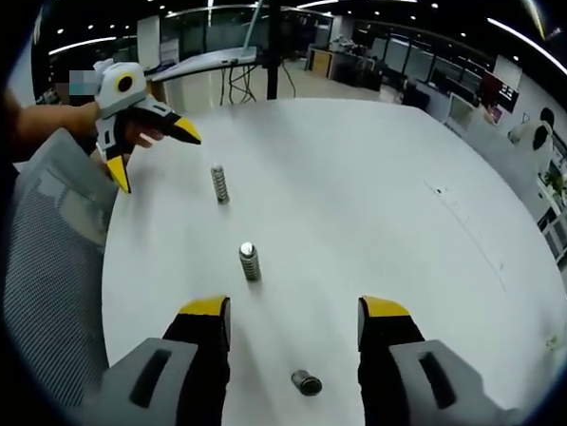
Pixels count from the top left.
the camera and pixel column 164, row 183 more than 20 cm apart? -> Yes.
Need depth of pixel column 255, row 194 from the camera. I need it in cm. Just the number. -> 28.1
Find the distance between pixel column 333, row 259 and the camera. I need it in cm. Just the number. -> 21.9
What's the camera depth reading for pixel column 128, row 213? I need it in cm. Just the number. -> 24.4
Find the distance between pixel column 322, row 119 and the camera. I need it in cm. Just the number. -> 47.7
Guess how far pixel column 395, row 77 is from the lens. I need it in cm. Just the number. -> 324.4
